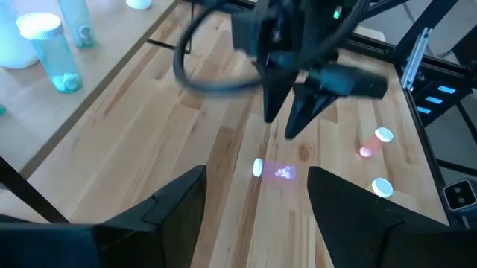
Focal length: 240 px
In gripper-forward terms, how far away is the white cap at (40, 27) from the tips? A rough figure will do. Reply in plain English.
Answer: The gripper's remaining advance to be level with the white cap at (40, 27) is 9 centimeters.
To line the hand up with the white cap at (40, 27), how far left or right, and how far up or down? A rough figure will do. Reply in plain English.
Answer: The lateral and vertical move bringing the gripper in line with the white cap at (40, 27) is 15 centimeters left and 7 centimeters up.
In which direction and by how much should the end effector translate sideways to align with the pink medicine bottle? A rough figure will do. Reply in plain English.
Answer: Taken left-right from the claw, the pink medicine bottle is located 23 centimeters right.
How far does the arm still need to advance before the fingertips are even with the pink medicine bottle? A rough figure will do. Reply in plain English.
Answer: Depth-wise, along the approach, the pink medicine bottle lies in front of the fingers by 28 centimeters.
